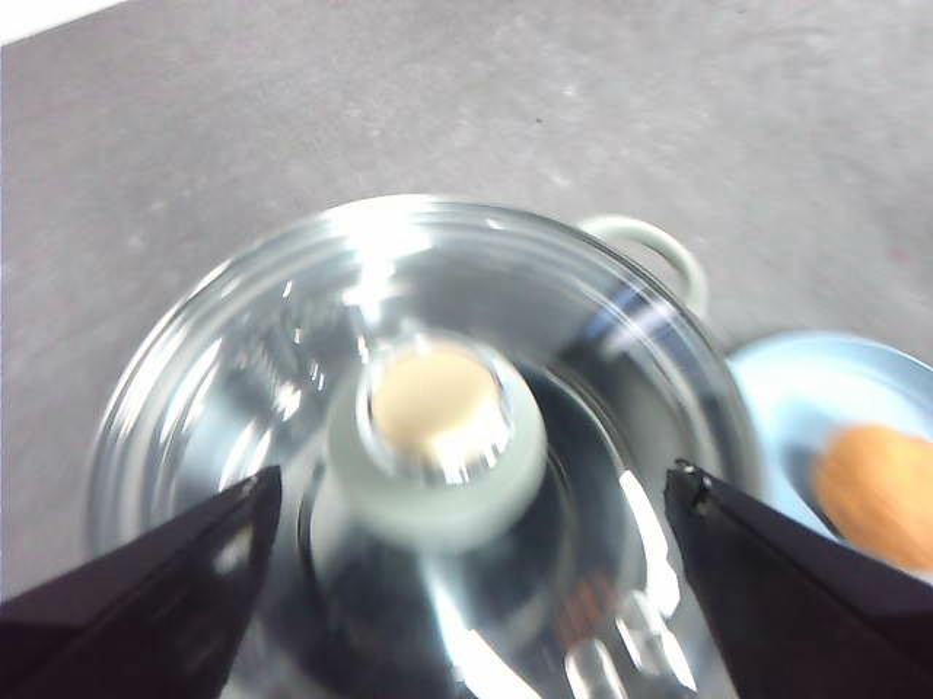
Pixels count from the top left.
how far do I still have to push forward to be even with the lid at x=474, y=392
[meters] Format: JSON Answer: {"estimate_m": 0.062}
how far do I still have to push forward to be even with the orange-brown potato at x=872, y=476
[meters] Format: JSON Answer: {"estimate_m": 0.178}
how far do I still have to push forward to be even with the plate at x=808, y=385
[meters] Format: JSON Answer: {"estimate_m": 0.258}
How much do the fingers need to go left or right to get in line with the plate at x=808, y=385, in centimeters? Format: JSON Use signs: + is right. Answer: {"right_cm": 20.2}
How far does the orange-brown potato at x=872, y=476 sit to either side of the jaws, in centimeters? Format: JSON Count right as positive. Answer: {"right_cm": 20.0}
